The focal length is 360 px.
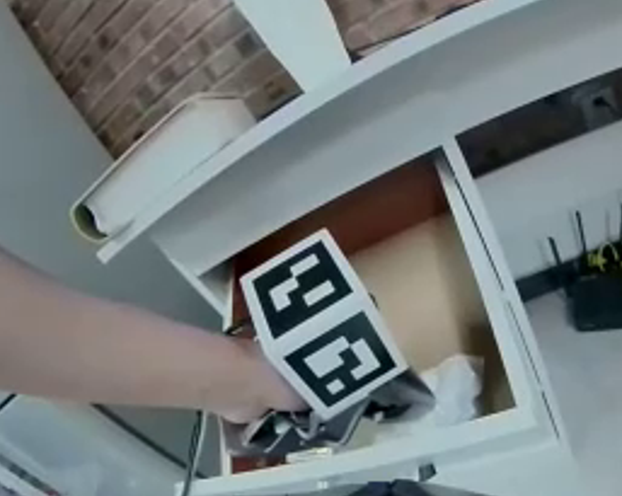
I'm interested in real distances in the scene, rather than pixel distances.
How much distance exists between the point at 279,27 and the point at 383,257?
11.15 inches

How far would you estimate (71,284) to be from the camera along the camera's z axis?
67.8cm

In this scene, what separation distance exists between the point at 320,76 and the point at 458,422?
350 millimetres

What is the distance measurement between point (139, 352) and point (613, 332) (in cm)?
90.7

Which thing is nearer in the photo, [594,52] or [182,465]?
[594,52]

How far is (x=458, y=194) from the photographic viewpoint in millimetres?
318

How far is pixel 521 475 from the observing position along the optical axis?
539mm

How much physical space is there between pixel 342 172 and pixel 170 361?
20.8 cm

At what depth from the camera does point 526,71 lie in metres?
0.250

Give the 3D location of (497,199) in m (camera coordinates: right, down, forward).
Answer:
(0.396, -0.114, 0.725)

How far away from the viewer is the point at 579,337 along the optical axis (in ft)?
2.272

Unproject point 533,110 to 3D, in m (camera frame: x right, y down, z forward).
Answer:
(0.465, -0.318, 0.687)

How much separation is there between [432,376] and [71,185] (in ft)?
2.713

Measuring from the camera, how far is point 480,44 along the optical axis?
9.64 inches

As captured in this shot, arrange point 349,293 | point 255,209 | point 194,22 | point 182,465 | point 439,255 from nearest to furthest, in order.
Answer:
point 349,293
point 255,209
point 439,255
point 182,465
point 194,22

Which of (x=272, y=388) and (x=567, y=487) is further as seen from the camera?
(x=567, y=487)

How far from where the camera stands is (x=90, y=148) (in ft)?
2.841

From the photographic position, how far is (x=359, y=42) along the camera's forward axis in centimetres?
74.4

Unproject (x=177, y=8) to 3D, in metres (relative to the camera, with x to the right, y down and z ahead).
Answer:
(-0.315, -0.534, 0.776)

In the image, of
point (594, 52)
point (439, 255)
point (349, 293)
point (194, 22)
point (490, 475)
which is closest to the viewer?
point (349, 293)

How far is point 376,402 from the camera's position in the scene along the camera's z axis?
0.869 feet

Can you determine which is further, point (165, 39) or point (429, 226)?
point (165, 39)

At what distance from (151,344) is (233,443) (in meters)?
0.120
